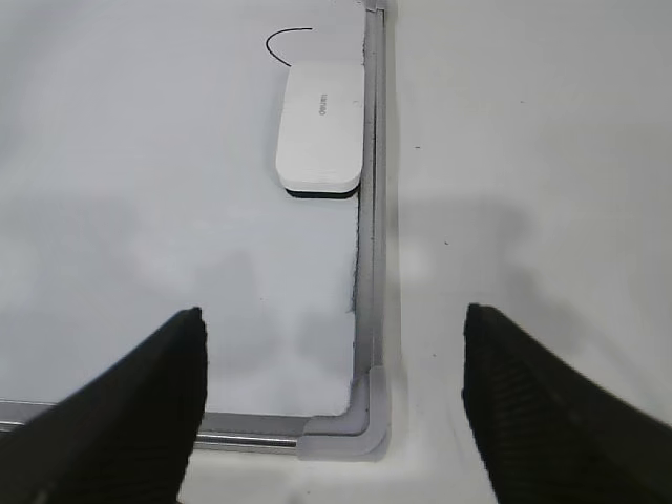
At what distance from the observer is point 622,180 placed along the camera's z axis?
38.2cm

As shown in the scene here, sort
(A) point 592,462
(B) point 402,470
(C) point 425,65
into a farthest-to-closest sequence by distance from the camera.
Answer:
(C) point 425,65
(B) point 402,470
(A) point 592,462

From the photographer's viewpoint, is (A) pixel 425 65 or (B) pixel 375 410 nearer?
(B) pixel 375 410

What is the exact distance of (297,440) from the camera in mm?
266

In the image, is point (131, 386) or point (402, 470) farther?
point (402, 470)

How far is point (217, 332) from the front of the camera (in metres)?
0.310

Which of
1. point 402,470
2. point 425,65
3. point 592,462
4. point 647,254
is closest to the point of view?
point 592,462

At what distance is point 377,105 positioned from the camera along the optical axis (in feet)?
1.390

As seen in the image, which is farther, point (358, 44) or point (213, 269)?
point (358, 44)

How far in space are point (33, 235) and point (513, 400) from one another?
35.3 cm

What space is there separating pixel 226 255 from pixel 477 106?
0.784 ft

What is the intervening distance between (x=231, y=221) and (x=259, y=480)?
16.5 cm

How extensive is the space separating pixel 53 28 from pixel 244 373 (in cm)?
38.5

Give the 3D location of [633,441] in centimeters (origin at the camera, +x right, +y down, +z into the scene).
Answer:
(3.9, 2.7, 6.8)

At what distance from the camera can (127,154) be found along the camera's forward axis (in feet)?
1.285

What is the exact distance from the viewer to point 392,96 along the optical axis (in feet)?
1.420

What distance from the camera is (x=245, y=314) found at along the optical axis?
0.316 metres

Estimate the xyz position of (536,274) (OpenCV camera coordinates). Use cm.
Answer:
(12.9, 2.7, 33.9)

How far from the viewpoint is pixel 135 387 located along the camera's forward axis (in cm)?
8.2

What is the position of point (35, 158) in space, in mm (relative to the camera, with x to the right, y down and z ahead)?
(-228, -56, 390)

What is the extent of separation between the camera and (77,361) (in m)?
0.300

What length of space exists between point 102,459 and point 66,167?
365 mm

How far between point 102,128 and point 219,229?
0.142 m
